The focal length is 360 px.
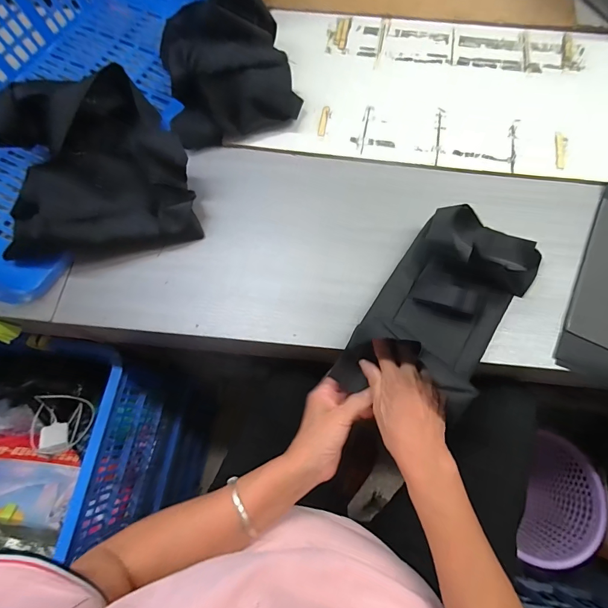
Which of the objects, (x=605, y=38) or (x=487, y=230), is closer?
(x=487, y=230)

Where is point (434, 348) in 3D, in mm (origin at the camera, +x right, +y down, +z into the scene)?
(159, 53, 422)

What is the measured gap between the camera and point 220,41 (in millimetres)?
499

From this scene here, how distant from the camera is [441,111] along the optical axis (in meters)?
0.55

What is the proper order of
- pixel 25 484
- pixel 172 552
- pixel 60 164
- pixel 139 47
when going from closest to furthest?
pixel 172 552 < pixel 60 164 < pixel 139 47 < pixel 25 484

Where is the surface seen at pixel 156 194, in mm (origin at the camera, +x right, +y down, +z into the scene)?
(-195, -148, 487)

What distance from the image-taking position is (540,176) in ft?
1.67

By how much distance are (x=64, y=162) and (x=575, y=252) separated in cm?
69.3

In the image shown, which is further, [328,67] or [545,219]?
[328,67]

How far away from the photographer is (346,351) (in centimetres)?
43.4

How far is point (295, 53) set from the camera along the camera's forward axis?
60.1 cm

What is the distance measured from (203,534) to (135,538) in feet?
0.21

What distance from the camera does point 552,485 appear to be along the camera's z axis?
0.82 meters

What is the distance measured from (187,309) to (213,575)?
0.31 m

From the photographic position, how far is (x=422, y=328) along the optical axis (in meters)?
0.43

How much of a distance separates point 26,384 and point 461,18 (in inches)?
41.30

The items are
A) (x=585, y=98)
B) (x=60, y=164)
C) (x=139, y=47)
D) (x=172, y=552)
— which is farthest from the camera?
(x=139, y=47)

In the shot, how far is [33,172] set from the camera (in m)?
0.47

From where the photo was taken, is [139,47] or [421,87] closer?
[421,87]

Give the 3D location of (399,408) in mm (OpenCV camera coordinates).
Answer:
(104, 112, 381)

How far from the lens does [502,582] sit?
1.045 feet

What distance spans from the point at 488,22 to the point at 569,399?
30.60 inches

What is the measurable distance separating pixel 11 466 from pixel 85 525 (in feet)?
0.80
